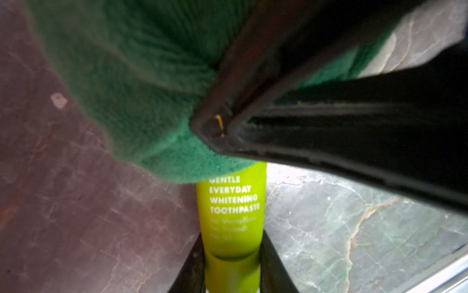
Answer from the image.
Vertical direction from the tool axis to the toothpaste tube at column 232, row 215 in wrist view: Up.
the toothpaste tube at column 232, row 215 distance from viewpoint: 70 mm.
